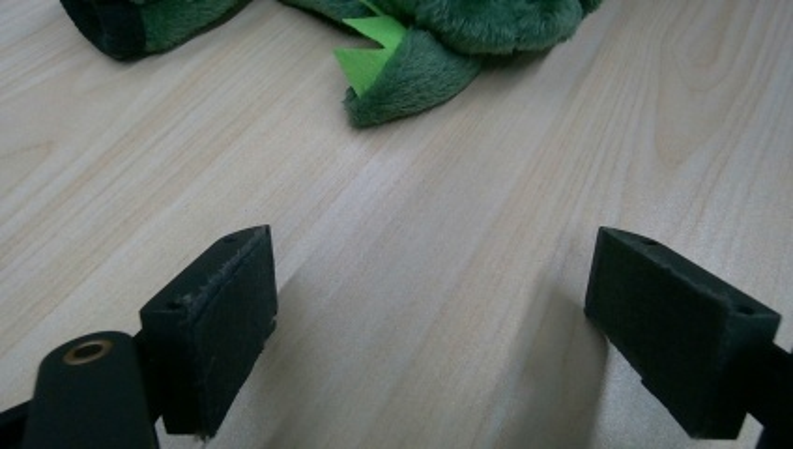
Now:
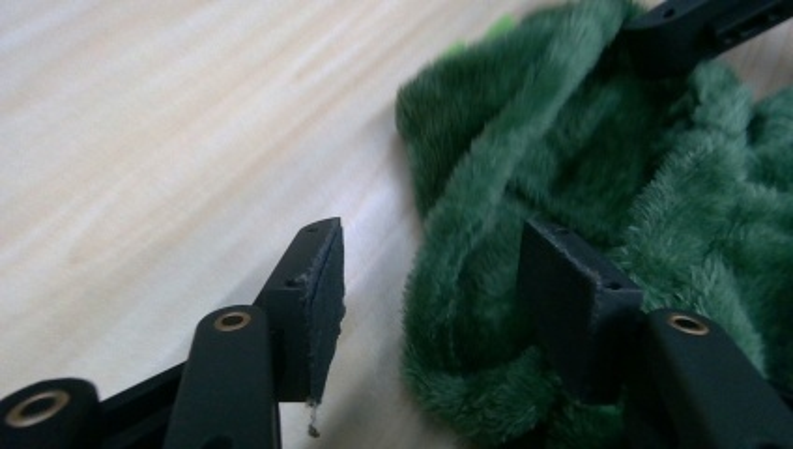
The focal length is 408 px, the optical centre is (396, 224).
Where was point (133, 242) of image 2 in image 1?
out of view
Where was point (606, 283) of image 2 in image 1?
on the gripper
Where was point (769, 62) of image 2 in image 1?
out of view
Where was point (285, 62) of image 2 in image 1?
out of view
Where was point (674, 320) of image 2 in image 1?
on the gripper
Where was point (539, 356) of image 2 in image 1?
on the gripper
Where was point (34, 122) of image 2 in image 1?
out of view
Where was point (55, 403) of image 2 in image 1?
on the gripper
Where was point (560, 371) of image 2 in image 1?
on the gripper
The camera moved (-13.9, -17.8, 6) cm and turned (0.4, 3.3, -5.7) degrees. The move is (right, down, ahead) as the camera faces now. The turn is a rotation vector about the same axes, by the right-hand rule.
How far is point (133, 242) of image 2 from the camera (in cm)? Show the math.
In image 1: out of view, so can't triangulate
Estimated depth: about 12.4 cm
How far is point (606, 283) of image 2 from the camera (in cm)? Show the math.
In image 1: it moves with the camera, so can't triangulate
Estimated depth: about 6.9 cm
